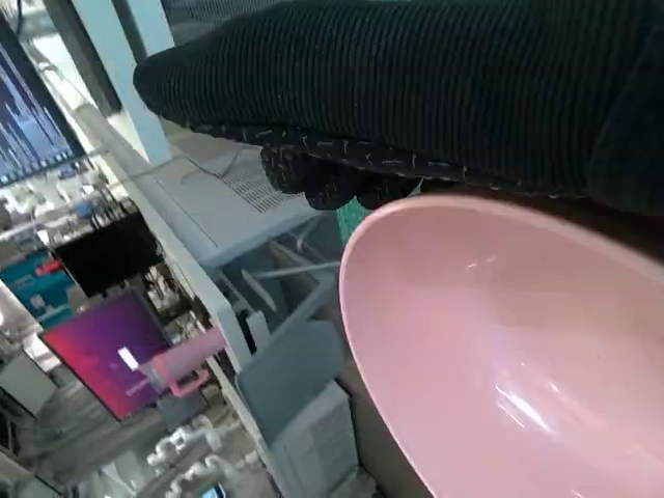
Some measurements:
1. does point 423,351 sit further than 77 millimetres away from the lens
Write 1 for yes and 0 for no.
1
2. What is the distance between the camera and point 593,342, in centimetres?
12.8 centimetres
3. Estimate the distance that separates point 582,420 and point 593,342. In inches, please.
1.3 inches
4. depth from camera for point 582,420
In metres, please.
0.143 metres
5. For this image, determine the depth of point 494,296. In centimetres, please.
14.4 centimetres
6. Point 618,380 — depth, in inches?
5.0 inches
